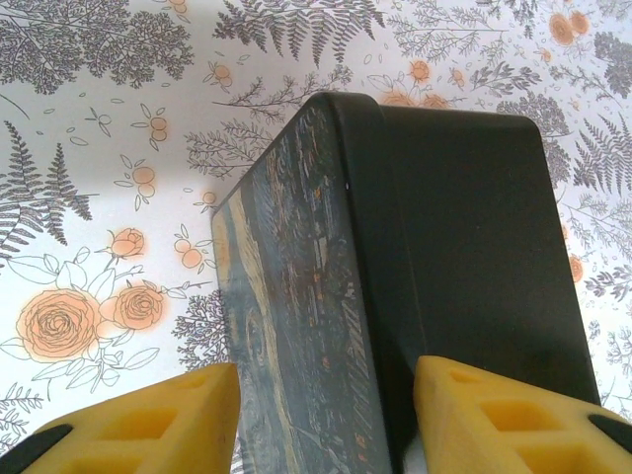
[request] In which lateral direction, left or right, does the dark box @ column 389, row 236 sit relative to the gripper?
[reply] Right
[request] Depth reading at the dark box?
[reply] 101 mm
